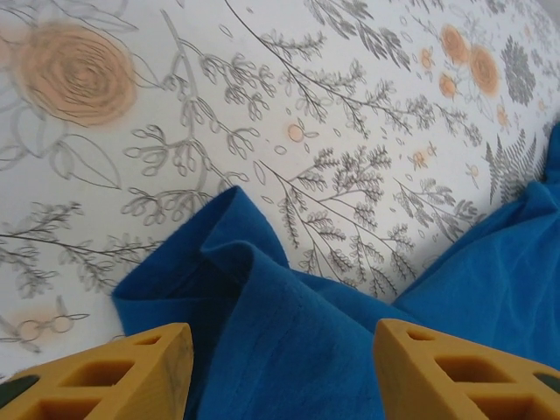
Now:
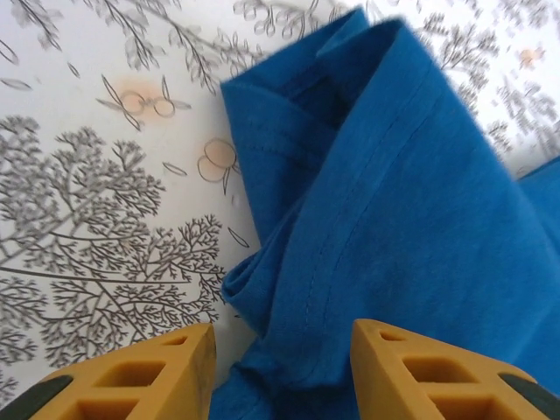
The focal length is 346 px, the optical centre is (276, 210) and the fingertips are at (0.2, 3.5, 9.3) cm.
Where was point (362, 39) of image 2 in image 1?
[230, 250]
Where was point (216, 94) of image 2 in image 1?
[112, 296]
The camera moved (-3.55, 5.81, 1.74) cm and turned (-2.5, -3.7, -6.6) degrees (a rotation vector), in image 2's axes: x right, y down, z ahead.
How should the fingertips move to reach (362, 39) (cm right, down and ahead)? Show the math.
In image 1: (230, 250)
Lens distortion: small
With the camera's turn undone = (230, 250) rotated by (2.5, 3.7, 6.6) degrees = (249, 230)
Shift in y = 230 - 39 = 191 px
Pixels from centre = 230 - 210 = 20 px
Depth = (focal length * move down - pixels from centre * move ahead) / shift = (346 * 5.81 - 20 * 1.74) / 191 = (2010.26 - 34.8) / 191 = 1975.46 / 191 = 10.3 cm
Right of the camera = (x - centre x) * depth / focal length = (362 - 276) * 10.3 / 346 = 2.6 cm
Down from the camera = (y - centre y) * depth / focal length = (39 - 210) * 10.3 / 346 = -5.1 cm
From the fingertips = (right, down, depth) - fingertips = (2.6, -5.1, 10.3) - (0.2, 3.5, 9.3) = (2.4, -8.6, 1.0) cm
If I closed now, would that point be between the fingertips? no
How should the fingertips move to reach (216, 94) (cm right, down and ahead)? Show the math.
In image 1: (112, 296)
Lens distortion: small
With the camera's turn undone = (112, 296) rotated by (2.5, 3.7, 6.6) degrees = (132, 261)
Shift in y = 261 - 94 = 167 px
Pixels from centre = 261 - 210 = 51 px
Depth = (focal length * move down - pixels from centre * move ahead) / shift = (346 * 5.81 - 51 * 1.74) / 167 = (2010.26 - 88.74) / 167 = 1921.52 / 167 = 11.5 cm
Right of the camera = (x - centre x) * depth / focal length = (216 - 276) * 11.5 / 346 = -2.0 cm
Down from the camera = (y - centre y) * depth / focal length = (94 - 210) * 11.5 / 346 = -3.9 cm
From the fingertips = (right, down, depth) - fingertips = (-2.0, -3.9, 11.5) - (0.2, 3.5, 9.3) = (-2.2, -7.4, 2.2) cm
If I closed now, would that point be between the fingertips? no
